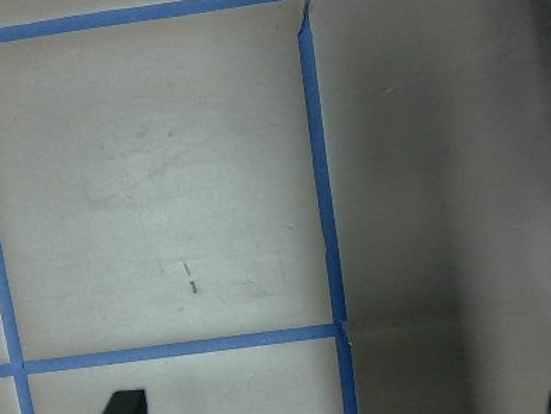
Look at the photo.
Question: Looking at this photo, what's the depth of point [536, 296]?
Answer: around 453 millimetres

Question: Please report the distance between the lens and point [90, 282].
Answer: around 466 millimetres

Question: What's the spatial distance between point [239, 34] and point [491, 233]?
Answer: around 220 millimetres

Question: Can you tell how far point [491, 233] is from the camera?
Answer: around 448 millimetres

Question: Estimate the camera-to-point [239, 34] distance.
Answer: around 435 millimetres

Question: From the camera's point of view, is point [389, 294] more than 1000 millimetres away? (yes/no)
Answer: no

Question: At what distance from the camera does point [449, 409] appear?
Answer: around 468 millimetres

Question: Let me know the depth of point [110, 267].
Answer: around 464 millimetres

